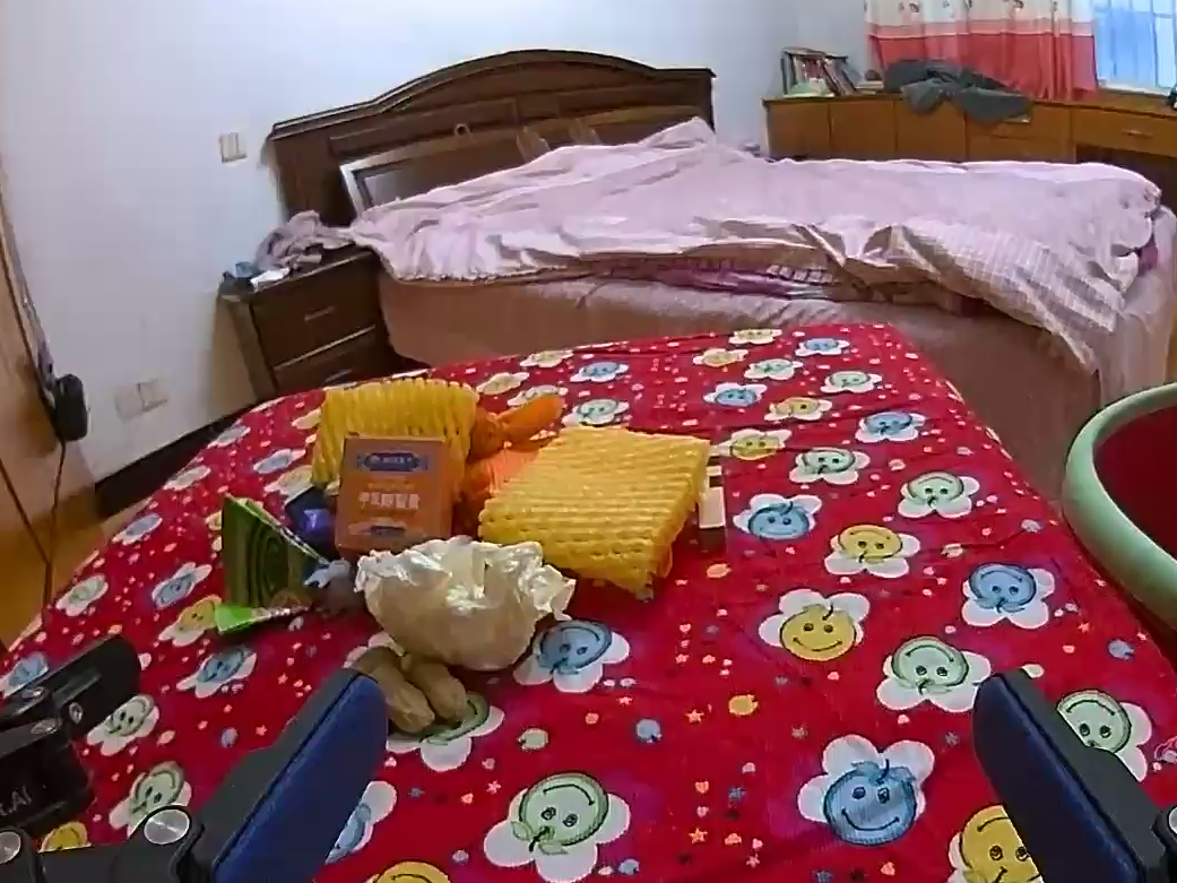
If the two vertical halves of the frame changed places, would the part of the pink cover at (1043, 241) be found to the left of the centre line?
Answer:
yes
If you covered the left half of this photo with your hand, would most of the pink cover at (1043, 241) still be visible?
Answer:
yes
